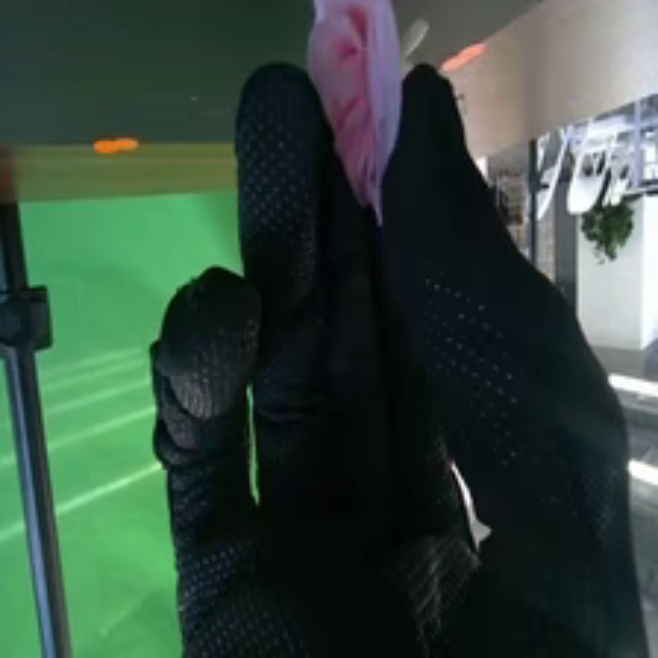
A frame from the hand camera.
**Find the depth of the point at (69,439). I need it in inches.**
37in

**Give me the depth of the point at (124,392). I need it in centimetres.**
101cm

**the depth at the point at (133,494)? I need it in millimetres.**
1035mm

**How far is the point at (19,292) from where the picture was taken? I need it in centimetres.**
27cm

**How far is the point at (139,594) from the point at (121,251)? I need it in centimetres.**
62cm

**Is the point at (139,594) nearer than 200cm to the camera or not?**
yep

